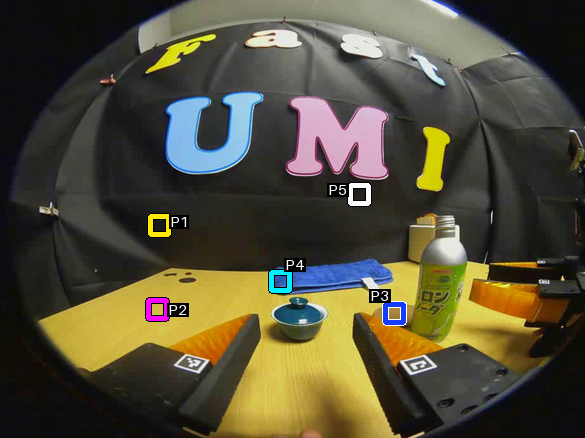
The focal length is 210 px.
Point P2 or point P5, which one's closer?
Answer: point P2
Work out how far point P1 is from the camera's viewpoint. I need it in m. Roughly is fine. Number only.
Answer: 0.56
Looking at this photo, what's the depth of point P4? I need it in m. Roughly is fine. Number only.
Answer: 0.46
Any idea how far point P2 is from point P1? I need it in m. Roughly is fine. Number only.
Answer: 0.37
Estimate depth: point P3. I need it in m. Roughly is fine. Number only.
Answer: 0.29
